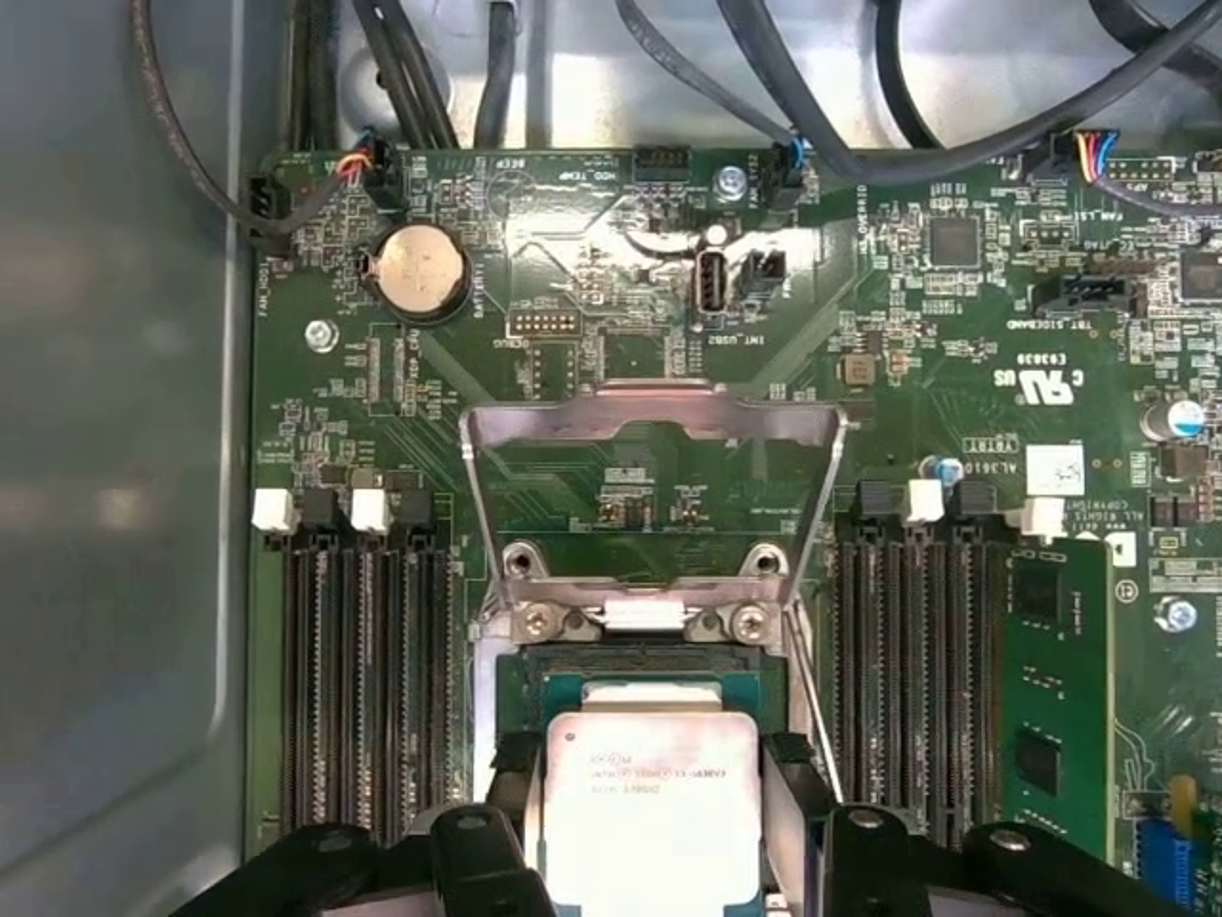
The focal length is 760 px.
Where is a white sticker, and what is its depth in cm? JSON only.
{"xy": [1054, 467], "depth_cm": 17.2}
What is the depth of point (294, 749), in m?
0.170
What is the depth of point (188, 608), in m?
0.154
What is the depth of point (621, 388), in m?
0.170
